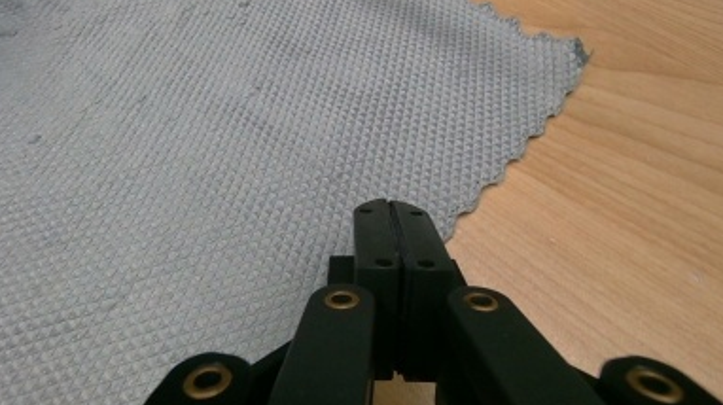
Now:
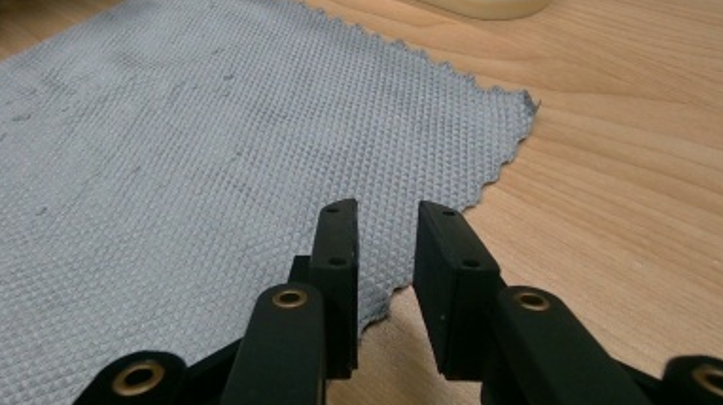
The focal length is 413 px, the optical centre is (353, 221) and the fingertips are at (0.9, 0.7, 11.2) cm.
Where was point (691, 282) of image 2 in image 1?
out of view
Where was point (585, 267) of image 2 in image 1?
[635, 278]
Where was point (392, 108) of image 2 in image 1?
[428, 50]
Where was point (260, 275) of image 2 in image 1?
[284, 222]
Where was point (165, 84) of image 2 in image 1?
[173, 6]
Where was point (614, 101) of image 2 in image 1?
[665, 83]
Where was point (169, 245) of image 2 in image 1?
[181, 184]
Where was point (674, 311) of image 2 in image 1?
out of view
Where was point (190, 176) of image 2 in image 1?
[203, 110]
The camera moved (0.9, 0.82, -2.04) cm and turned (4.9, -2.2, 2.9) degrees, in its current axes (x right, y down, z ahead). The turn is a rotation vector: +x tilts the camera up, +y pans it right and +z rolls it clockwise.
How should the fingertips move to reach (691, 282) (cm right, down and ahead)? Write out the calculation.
Match in image 1: out of view, so can't triangulate
Estimated depth: about 12.2 cm
Right of the camera: about 10.1 cm
Down from the camera: about 1.9 cm
From the fingertips = (right, down, depth) - fingertips = (10.1, 1.9, 12.2) - (0.9, 0.7, 11.2) = (9.2, 1.2, 1.0) cm
Between the fingers? no
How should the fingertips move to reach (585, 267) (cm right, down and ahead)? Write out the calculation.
Match in image 1: (635, 278)
Lens distortion: small
With the camera's turn undone = (635, 278) rotated by (-4.9, 2.2, -2.9) degrees = (667, 301)
Shift in x = 667 - 585 = 82 px
Pixels from centre = 667 - 353 = 314 px
Depth = (focal length * move right - pixels from centre * move ahead) / shift = (413 * 0.9 - 314 * (-2.04)) / 82 = (371.7 - (-640.56)) / 82 = 1012.26 / 82 = 12.3 cm
Right of the camera = (x - centre x) * depth / focal length = (585 - 353) * 12.3 / 413 = 6.9 cm
Down from the camera = (y - centre y) * depth / focal length = (267 - 221) * 12.3 / 413 = 1.4 cm
From the fingertips = (right, down, depth) - fingertips = (6.9, 1.4, 12.3) - (0.9, 0.7, 11.2) = (6.0, 0.7, 1.1) cm
Between the fingers? no
